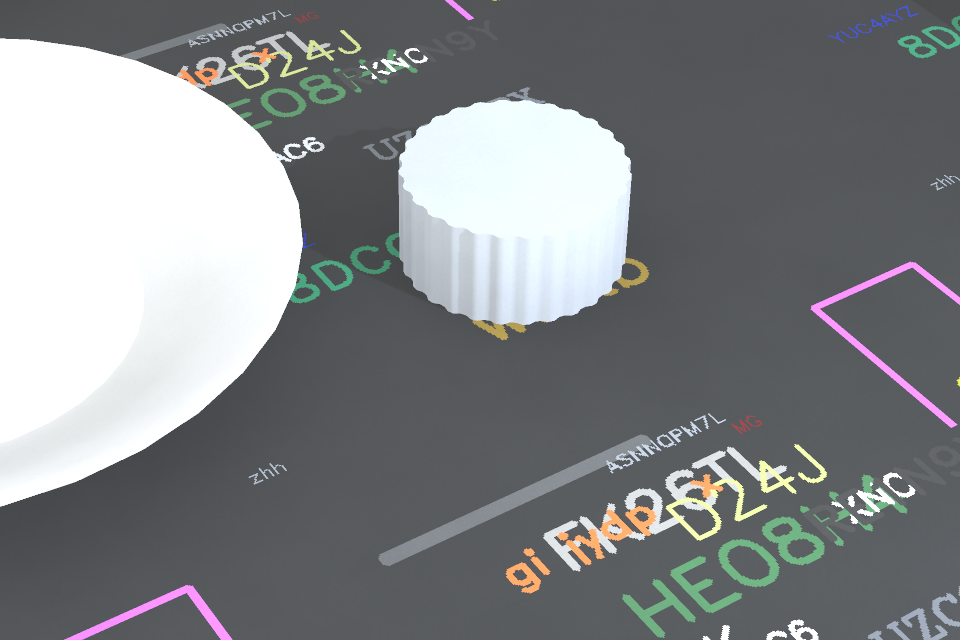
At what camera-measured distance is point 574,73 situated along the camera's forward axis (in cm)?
61.3

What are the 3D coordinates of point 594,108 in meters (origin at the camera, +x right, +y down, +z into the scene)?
(0.032, -0.060, 0.600)

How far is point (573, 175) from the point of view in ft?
1.739

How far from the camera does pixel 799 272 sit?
0.546 meters

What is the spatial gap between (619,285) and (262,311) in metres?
0.097

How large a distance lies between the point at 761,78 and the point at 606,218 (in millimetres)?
114

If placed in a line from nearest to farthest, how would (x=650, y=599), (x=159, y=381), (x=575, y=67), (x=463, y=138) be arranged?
(x=650, y=599) → (x=159, y=381) → (x=463, y=138) → (x=575, y=67)

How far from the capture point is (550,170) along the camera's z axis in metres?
0.531

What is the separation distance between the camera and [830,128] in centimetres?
59.4

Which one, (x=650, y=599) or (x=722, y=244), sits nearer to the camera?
(x=650, y=599)

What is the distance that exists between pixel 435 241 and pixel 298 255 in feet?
0.114

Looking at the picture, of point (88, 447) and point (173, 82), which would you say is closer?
point (88, 447)

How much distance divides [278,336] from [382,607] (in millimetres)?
93

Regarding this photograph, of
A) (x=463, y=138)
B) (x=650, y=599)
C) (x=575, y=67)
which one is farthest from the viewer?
(x=575, y=67)

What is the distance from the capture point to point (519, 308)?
0.525 m

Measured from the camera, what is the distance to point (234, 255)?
0.522m

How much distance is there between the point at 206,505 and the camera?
0.479 m

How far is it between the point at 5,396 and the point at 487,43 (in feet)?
0.643

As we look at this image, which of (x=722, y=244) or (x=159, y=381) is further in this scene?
(x=722, y=244)

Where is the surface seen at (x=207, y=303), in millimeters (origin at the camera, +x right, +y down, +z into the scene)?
(-66, -4, 514)

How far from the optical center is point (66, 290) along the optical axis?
0.529 m

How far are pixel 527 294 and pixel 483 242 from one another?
19mm

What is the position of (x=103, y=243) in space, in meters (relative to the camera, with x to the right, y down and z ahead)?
(-0.096, -0.020, 0.544)
